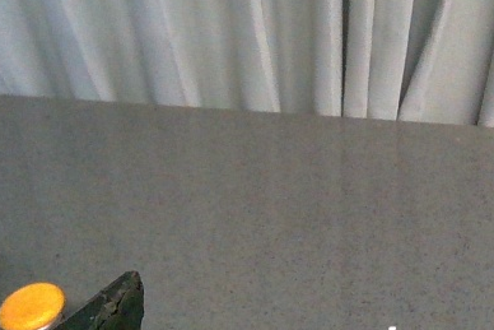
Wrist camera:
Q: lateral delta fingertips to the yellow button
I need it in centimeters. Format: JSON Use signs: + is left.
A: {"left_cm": 18.2}
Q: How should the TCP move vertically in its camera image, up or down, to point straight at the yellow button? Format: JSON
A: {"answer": "down"}
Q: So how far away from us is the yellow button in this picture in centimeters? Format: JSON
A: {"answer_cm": 31.4}
